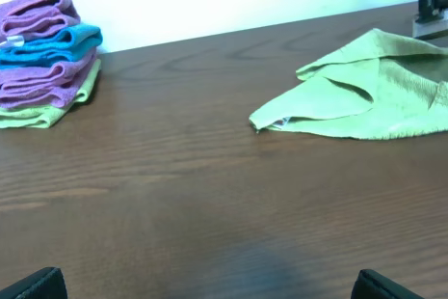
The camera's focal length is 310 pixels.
### If the purple towel at <24, 86> were pushed to the left in the image, would it end up nearer the photo's centre?
no

### If the two vertical halves of the frame changed places, would the purple towel at <24, 86> be found to the right of the centre line?
yes

